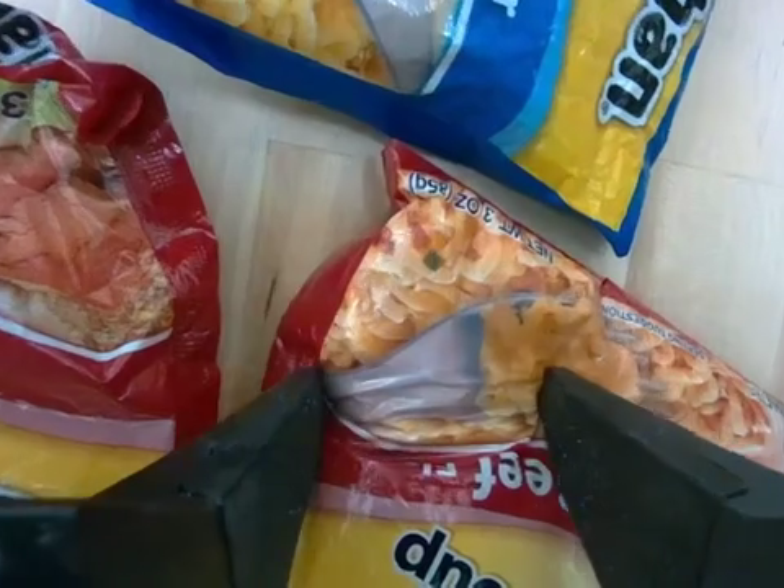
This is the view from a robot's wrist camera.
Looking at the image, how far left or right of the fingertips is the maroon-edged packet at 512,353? right: 1.3 cm
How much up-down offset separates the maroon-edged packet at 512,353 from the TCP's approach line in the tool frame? up: 1.4 cm
